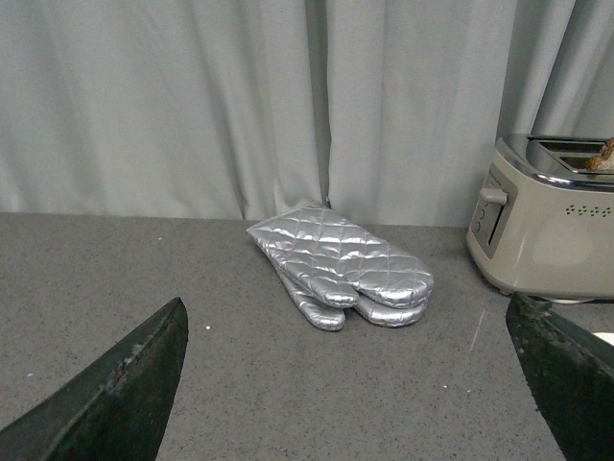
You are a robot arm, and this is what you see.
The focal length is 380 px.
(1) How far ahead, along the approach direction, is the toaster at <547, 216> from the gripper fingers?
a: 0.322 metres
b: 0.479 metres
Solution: a: 0.322 metres
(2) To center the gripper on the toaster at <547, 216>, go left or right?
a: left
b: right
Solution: b: right
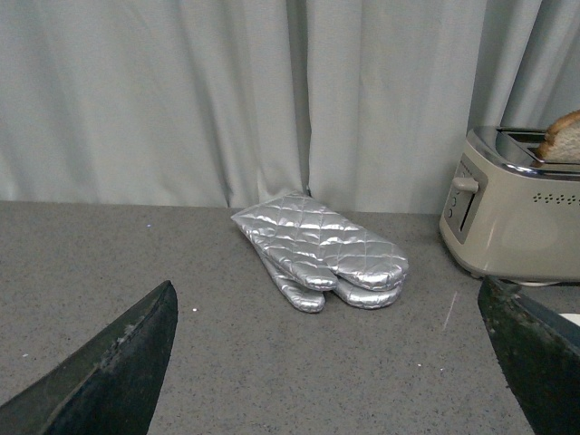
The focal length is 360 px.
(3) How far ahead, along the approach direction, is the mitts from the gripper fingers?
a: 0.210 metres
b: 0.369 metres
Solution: b: 0.369 metres
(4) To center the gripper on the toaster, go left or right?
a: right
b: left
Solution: a: right
